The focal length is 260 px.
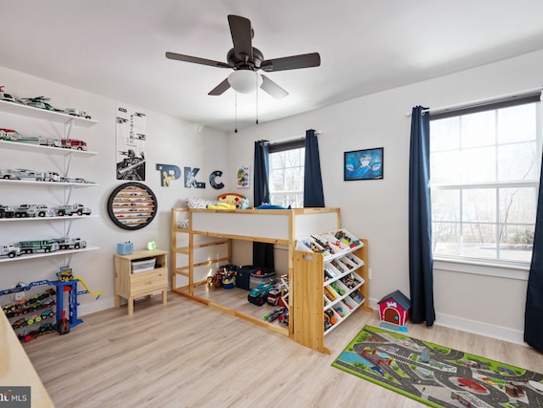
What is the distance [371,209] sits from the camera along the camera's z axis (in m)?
3.12

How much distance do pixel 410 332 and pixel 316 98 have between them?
2732 mm

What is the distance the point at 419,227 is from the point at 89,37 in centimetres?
337

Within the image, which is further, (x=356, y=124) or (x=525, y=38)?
(x=356, y=124)

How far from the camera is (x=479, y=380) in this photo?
189cm

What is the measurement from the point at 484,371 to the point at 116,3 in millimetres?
3643

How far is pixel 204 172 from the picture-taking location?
4307 millimetres

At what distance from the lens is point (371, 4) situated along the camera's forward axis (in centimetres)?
172

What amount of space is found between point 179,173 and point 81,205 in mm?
1390

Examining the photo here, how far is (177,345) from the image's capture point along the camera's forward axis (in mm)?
2374

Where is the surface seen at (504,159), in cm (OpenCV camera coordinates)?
(219, -42, 249)

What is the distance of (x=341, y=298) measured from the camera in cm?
252

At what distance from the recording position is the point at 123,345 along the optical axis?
2373 mm

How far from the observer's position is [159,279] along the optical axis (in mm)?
3246

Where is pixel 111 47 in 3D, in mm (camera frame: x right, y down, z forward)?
(-1311, -1280, 2149)

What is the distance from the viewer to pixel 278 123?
3948 mm

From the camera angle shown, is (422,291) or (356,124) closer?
(422,291)

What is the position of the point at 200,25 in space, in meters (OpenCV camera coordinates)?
(-0.51, -1.28, 1.89)

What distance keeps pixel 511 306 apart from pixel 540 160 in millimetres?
1309

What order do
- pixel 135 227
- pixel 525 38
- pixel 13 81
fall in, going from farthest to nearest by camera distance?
1. pixel 135 227
2. pixel 13 81
3. pixel 525 38

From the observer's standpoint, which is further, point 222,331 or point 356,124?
point 356,124

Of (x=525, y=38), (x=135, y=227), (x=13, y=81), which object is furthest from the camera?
(x=135, y=227)

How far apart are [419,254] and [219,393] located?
2.23m
